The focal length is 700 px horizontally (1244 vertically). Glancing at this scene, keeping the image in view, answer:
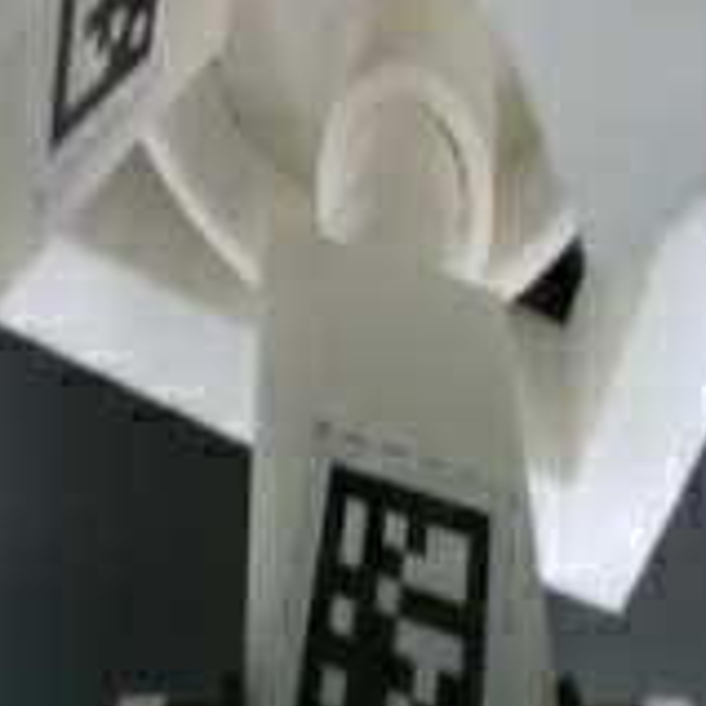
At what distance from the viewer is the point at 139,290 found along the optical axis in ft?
0.489

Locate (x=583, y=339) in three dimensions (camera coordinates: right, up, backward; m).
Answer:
(0.048, 0.002, -0.147)

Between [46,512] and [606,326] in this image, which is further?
[46,512]

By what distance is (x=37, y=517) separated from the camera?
0.239 metres

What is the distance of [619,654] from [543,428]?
3.29 inches

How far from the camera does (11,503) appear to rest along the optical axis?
0.782 feet

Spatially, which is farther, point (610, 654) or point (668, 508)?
point (610, 654)

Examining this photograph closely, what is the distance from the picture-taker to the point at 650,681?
0.214 metres

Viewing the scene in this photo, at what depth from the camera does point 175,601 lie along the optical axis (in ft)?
0.799

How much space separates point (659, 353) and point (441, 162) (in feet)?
0.153

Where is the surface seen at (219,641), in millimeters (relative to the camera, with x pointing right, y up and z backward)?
(-47, -58, -248)

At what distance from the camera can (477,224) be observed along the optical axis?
131 mm

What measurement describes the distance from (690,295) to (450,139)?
0.045 m

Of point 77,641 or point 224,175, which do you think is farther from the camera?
point 77,641

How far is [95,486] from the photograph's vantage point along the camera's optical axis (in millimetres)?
226

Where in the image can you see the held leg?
(406, 557)

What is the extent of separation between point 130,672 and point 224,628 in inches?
1.89

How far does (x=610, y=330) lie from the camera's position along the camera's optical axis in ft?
0.440
